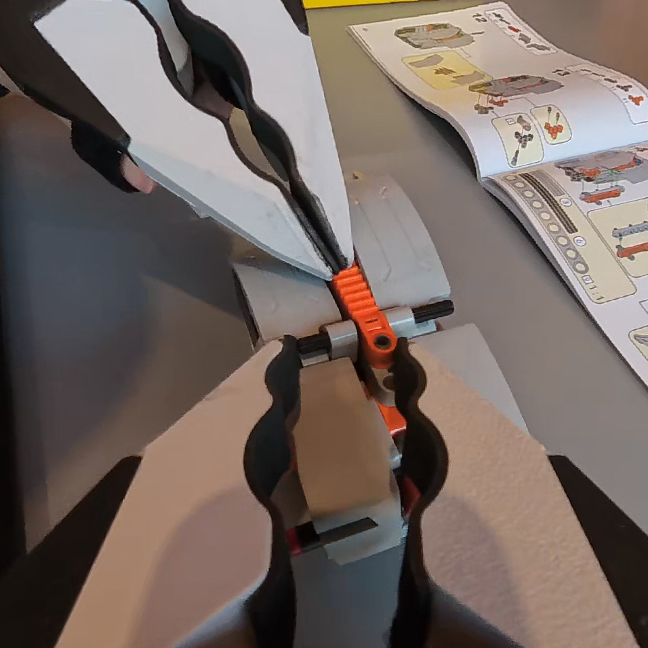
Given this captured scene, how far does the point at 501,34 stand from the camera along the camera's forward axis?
40.8cm

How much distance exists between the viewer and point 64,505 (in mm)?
182

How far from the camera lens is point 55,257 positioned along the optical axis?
0.259m

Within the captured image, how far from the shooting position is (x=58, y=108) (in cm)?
16.1

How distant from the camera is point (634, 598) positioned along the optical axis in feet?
0.209

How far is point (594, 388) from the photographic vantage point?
213 mm

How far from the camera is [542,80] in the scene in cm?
34.7

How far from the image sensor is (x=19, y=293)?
245 millimetres
